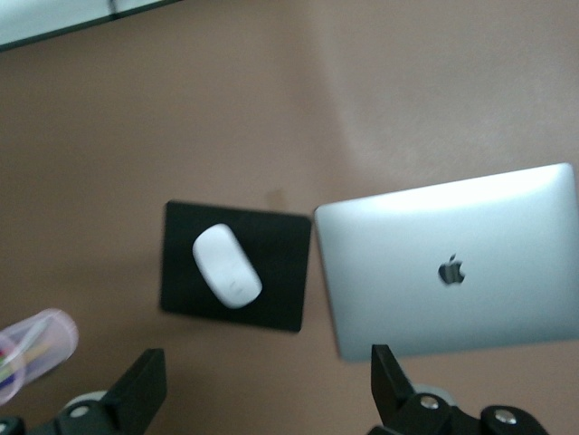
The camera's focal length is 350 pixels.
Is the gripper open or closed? Open
the depth at the laptop located at x=451, y=271? Use inches. Roughly is fine. Don't use digits. seventeen inches
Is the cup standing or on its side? On its side
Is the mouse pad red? No, it's black
